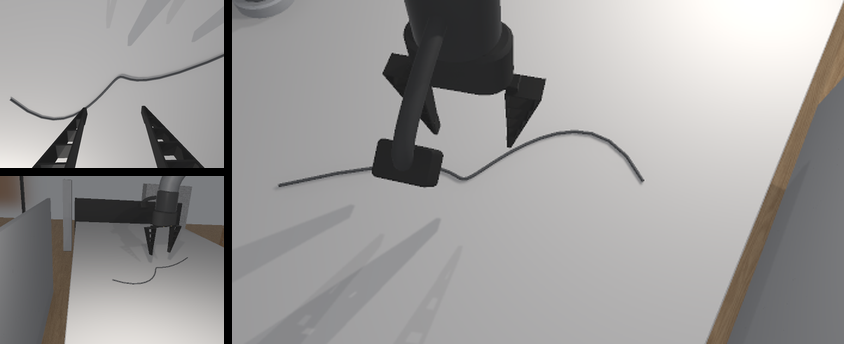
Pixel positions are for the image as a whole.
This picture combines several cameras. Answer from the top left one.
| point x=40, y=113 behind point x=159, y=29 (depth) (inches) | 3 |
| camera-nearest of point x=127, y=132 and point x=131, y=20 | point x=131, y=20 |
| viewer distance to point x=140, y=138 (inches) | 12 |
